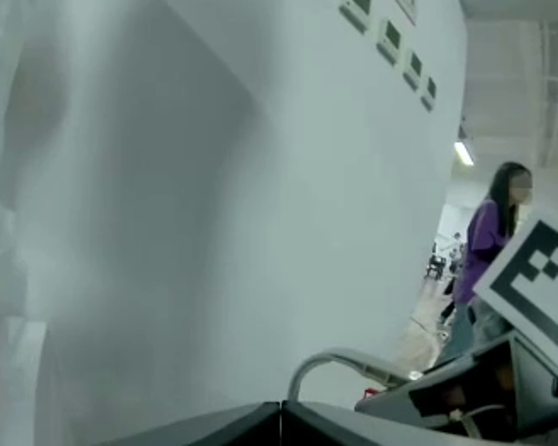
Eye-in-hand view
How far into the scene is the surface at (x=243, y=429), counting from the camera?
I'd say 69 millimeters.
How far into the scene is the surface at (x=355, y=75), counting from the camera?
I'd say 468 millimeters.
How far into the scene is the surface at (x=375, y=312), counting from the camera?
I'd say 714 millimeters.
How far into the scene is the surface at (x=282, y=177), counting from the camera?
I'd say 401 millimeters.
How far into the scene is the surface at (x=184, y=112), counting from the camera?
I'd say 294 millimeters.
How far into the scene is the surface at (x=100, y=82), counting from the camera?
I'd say 231 millimeters.
